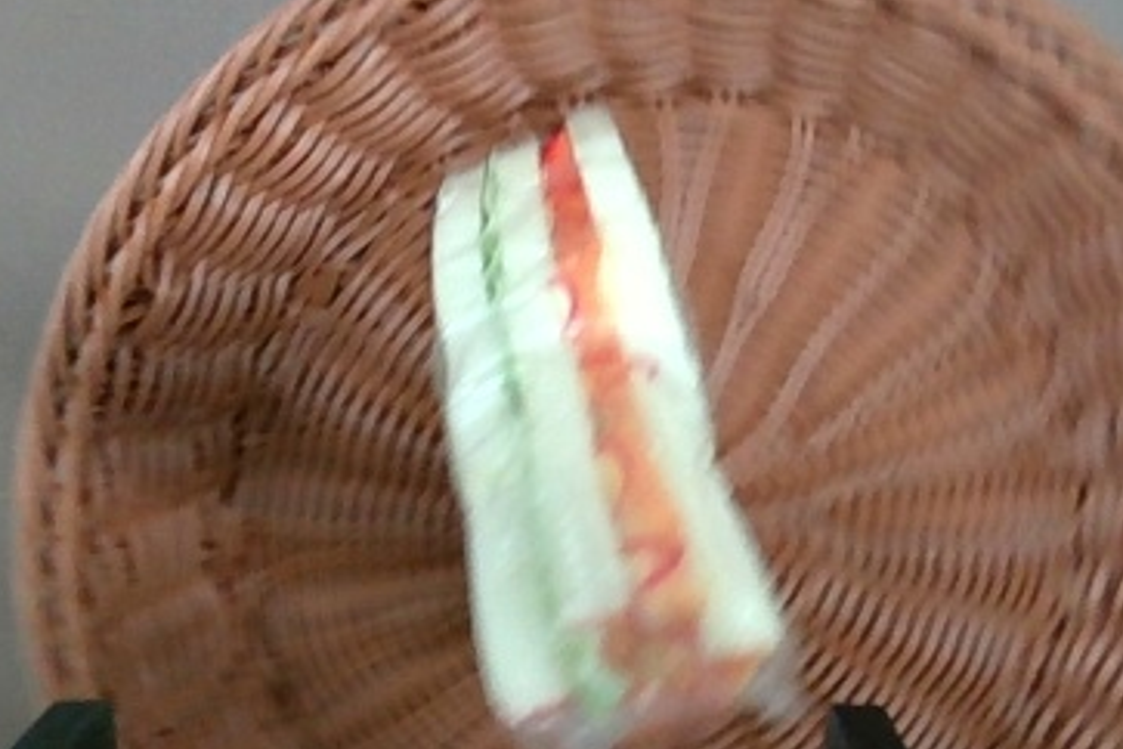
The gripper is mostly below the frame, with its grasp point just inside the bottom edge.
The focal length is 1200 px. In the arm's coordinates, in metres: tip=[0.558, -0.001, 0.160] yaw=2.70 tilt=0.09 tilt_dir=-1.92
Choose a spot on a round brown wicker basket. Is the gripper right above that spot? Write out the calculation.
Round brown wicker basket: pixel (988, 320)
Spot straight below the gripper: (495, 638)
Gap right in the image ≈ 0.120 m
Gap up in the image ≈ 0.046 m
Image right, in the arm's axes = (cos(yaw), sin(yaw)) = (cos(2.70), sin(2.70)) = (-0.904, 0.427)
Image up, in the arm's axes = (-sin(yaw), cos(yaw)) = (-0.427, -0.904)
Move = gap right * image right + gap up * image up = 0.120 * (-0.904, 0.427) + 0.046 * (-0.427, -0.904) = (-0.128, 0.010) m
Target = tip + move = (0.558, -0.001) + (-0.128, 0.010) = (0.430, 0.009) m
Length of the move = sqrt((-0.128)^2 + 0.010^2) = 0.128 m
Lined up (within 0.02 m)? 0.128 >= 0.02, so no
